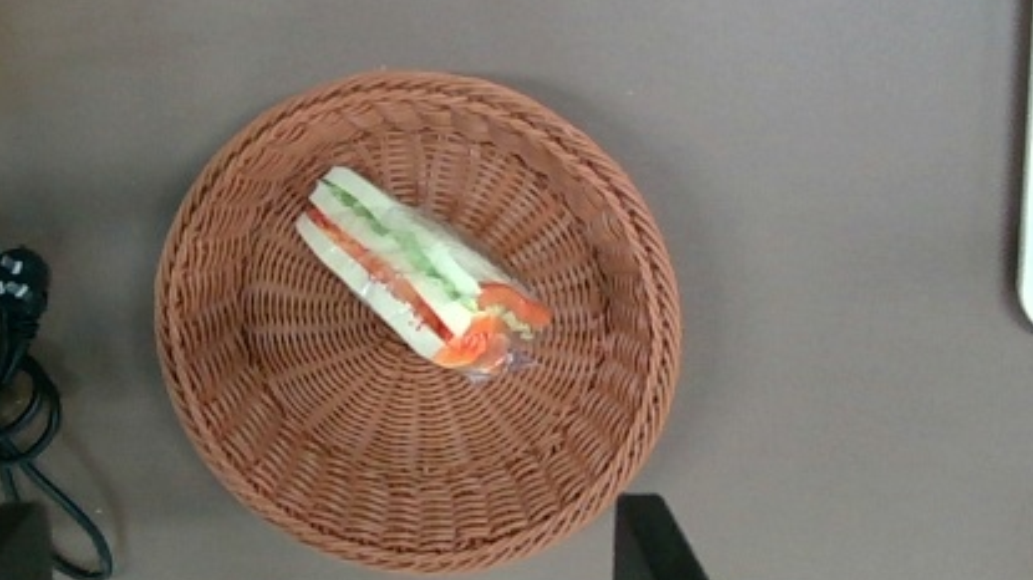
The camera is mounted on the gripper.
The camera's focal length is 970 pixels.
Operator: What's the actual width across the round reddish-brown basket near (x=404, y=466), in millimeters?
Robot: 288 millimeters.
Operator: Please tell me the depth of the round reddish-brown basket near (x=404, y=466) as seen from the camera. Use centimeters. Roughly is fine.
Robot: 60 centimeters.
